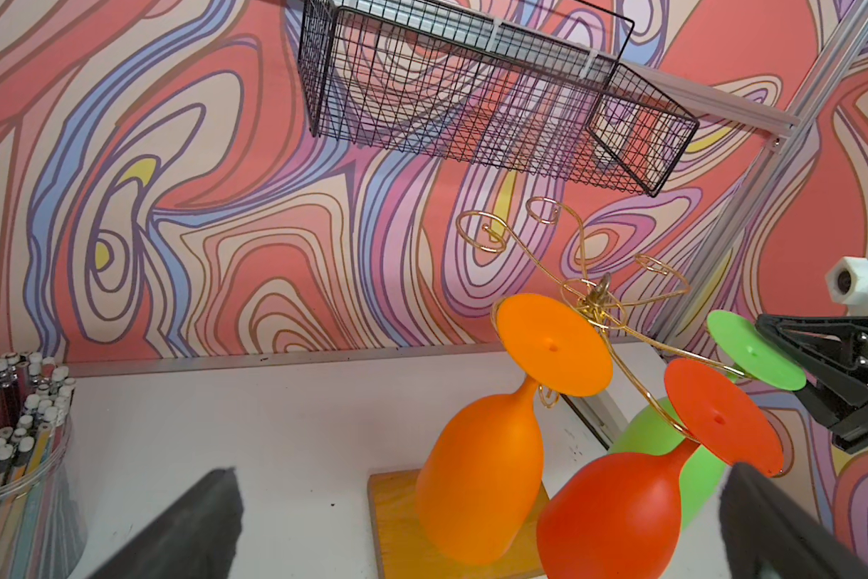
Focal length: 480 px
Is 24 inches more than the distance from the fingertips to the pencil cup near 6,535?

Yes

